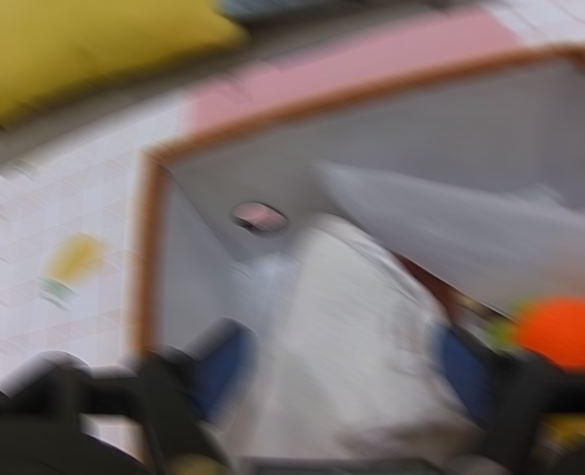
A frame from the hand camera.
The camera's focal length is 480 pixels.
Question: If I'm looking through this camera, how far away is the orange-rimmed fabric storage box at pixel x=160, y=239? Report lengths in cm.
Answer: 20.2 cm

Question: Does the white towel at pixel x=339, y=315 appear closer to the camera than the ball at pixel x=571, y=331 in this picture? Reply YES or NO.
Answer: NO

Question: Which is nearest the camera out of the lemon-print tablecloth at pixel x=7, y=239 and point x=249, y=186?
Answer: point x=249, y=186

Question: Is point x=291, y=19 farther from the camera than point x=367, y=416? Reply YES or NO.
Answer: YES

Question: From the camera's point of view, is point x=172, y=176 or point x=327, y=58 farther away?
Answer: point x=327, y=58

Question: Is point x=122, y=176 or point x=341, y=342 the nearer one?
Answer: point x=341, y=342

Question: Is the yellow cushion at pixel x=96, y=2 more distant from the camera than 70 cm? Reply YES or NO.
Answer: NO

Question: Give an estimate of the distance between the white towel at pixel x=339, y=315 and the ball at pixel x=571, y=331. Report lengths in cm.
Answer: 9.3 cm

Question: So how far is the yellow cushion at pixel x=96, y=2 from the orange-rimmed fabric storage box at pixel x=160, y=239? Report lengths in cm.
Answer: 36.6 cm

